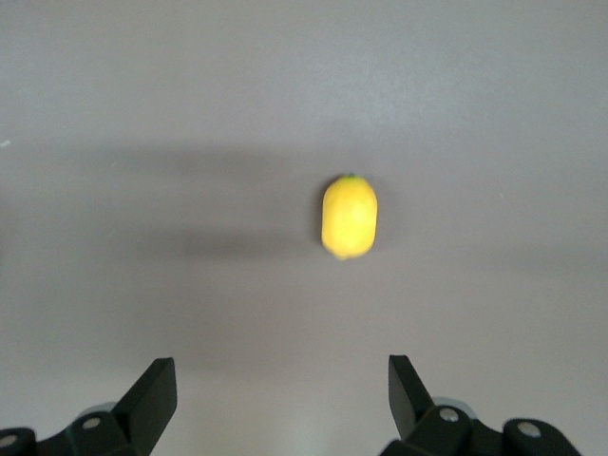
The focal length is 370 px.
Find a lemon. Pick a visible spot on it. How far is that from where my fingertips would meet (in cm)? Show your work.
Where the fingertips would meet: pixel (282, 363), depth ≈ 16.4 cm
Lemon: pixel (349, 199), depth ≈ 36.3 cm
Ahead = object depth − fingertip depth = 36.3 − 16.4 = 19.9 cm
Right of the fingertips ≈ 5.3 cm
Down from the fingertips ≈ -8.9 cm
Straight-line distance = √(ahead² + right² + down²) = √(19.9² + 5.3² + (-8.9)²) = 22.4 cm
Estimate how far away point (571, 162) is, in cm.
40.4
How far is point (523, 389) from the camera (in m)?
0.49
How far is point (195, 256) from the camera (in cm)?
43.3
